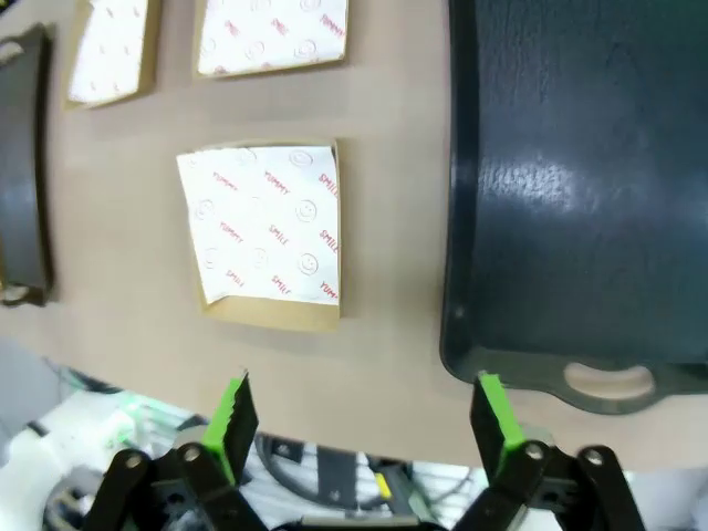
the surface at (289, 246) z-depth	328 mm.
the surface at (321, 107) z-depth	291 mm.
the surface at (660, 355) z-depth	260 mm.
